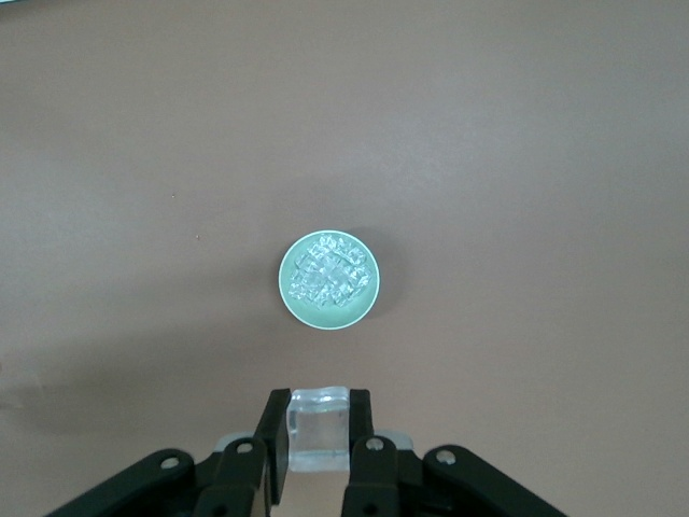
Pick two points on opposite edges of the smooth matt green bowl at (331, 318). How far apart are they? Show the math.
Physical size ≈ 13.4 cm
Edges: (279, 280), (379, 280)
Size in the image = 379 − 279 = 100 px
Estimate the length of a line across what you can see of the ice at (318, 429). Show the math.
Physical size ≈ 2.8 cm
Edges: (318, 389), (318, 471)
Size in the image = 471 − 389 = 82 px
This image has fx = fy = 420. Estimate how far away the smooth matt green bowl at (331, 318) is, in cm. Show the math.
Distance = focal length × physical size ÷ size in the image = 420 × 13.4 ÷ 100 = 56.3 cm
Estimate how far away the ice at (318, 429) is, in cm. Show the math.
Distance = focal length × physical size ÷ size in the image = 420 × 2.8 ÷ 82 = 14.3 cm
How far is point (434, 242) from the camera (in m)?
0.597
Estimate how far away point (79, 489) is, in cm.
66.1
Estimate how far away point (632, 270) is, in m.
0.596
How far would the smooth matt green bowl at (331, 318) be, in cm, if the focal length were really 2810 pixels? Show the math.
Distance = focal length × physical size ÷ size in the image = 2810 × 13.4 ÷ 100 = 376.5 cm
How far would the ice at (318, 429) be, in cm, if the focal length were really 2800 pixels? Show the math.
Distance = focal length × physical size ÷ size in the image = 2800 × 2.8 ÷ 82 = 95.6 cm
